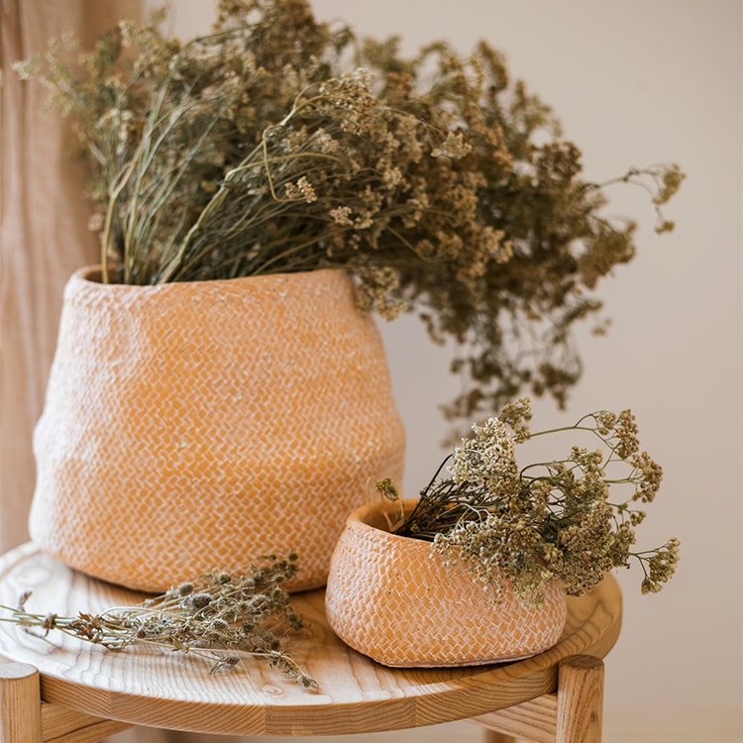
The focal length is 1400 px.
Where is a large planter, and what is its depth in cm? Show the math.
Pixel: (211, 427)
Edges: (39, 480), (386, 371)
Size in pixels = sqrt((386 - 39)^2 + (480 - 371)^2) = 364 px
Actual size ≈ 22.6 cm
Depth = focal length * actual size / size in pixels = 1400 * 22.6 / 364 = 86.9 cm
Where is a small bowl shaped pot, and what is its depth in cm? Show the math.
Pixel: (426, 603)
Edges: (331, 570), (551, 645)
Size in pixels = sqrt((551 - 331)^2 + (645 - 570)^2) = 232 px
Actual size ≈ 12.8 cm
Depth = focal length * actual size / size in pixels = 1400 * 12.8 / 232 = 77.2 cm
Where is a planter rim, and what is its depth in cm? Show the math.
Pixel: (95, 279)
Edges: (71, 277), (347, 273)
Size in pixels = sqrt((347 - 71)^2 + (277 - 273)^2) = 276 px
Actual size ≈ 18.8 cm
Depth = focal length * actual size / size in pixels = 1400 * 18.8 / 276 = 95.4 cm
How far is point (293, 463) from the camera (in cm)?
86.1
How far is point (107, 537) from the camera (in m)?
0.874
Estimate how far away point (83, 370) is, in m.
0.884
